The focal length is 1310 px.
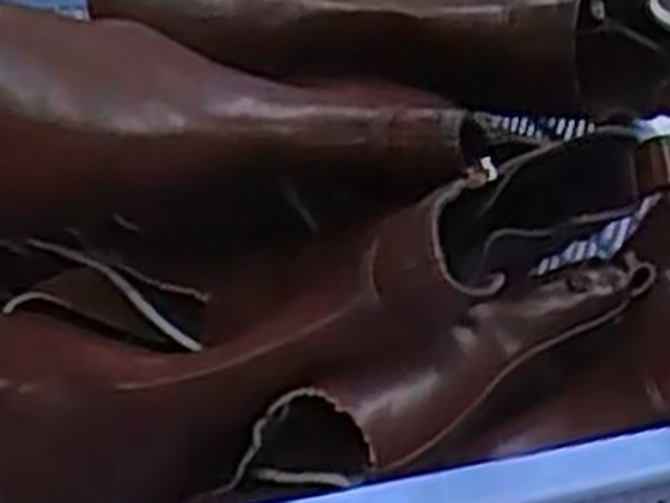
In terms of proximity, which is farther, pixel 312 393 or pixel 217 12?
pixel 217 12

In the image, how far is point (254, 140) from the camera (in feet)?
1.734

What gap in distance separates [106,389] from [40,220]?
0.432 ft

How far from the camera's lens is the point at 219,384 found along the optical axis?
0.470 m

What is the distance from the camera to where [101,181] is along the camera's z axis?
0.562 m

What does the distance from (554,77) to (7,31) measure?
256mm

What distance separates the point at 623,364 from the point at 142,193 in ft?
0.714

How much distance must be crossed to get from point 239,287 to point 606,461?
0.598ft

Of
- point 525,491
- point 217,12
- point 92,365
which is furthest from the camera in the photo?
point 217,12

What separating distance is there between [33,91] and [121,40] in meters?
0.054

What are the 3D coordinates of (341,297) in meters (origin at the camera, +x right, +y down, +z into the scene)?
(0.002, 0.016, 0.448)

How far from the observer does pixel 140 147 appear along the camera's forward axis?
1.755 feet

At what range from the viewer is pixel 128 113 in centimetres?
52.0

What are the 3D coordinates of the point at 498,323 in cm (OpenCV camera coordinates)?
(6.2, 2.7, 49.9)

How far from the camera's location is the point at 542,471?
0.437 meters

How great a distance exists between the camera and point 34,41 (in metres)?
0.539

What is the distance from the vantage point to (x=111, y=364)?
0.483 metres

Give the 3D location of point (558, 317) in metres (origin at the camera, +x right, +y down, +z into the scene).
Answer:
(0.087, 0.026, 0.513)

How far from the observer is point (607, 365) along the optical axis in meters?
0.508

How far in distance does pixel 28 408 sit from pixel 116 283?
10.3cm

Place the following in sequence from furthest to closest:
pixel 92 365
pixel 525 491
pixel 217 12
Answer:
1. pixel 217 12
2. pixel 92 365
3. pixel 525 491

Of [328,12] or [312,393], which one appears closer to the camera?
[312,393]
